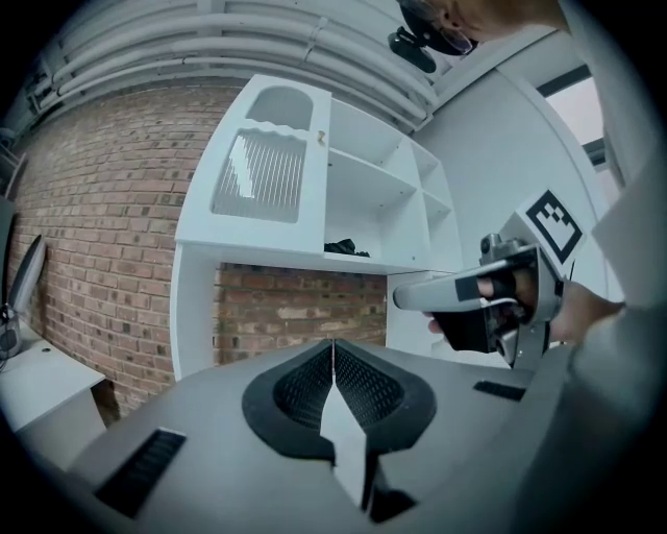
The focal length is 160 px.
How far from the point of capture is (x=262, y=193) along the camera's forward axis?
11.87 inches

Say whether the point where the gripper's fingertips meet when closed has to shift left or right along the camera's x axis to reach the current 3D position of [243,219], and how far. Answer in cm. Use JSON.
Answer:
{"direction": "left", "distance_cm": 18.0}

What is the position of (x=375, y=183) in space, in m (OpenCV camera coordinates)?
(0.161, -0.306, 0.539)

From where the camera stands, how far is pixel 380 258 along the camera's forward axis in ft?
2.388

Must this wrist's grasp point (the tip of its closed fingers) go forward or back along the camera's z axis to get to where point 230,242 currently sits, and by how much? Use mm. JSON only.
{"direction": "forward", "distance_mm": 152}

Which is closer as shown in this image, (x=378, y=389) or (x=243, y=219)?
(x=378, y=389)

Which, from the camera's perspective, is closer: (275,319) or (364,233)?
(275,319)

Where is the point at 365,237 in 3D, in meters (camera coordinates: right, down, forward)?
(0.150, -0.126, 0.705)

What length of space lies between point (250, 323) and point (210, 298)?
0.185m

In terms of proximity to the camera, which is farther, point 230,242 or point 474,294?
point 230,242

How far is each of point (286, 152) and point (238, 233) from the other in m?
0.235

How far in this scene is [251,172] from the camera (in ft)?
0.975

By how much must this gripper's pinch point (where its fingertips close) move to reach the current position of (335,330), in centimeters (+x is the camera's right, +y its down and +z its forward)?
(0.4, 23.6, 55.7)

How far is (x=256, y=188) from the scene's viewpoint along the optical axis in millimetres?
299

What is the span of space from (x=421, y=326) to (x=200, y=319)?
697 millimetres

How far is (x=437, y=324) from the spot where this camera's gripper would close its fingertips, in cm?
11.8

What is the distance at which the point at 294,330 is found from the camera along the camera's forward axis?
0.595 m

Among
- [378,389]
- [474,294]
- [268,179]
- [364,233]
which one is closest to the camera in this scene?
[378,389]

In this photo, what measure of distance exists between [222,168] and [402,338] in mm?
797

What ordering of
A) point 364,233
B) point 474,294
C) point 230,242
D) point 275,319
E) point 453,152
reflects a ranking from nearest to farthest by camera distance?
point 474,294 < point 230,242 < point 275,319 < point 364,233 < point 453,152

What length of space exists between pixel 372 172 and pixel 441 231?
0.502m

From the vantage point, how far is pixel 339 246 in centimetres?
55.6

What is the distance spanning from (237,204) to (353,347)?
328mm

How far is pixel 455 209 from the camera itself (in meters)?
0.958

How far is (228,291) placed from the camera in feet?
1.677

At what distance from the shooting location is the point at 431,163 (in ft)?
2.346

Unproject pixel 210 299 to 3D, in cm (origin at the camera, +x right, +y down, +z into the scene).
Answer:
(-37.2, 10.7, 40.3)
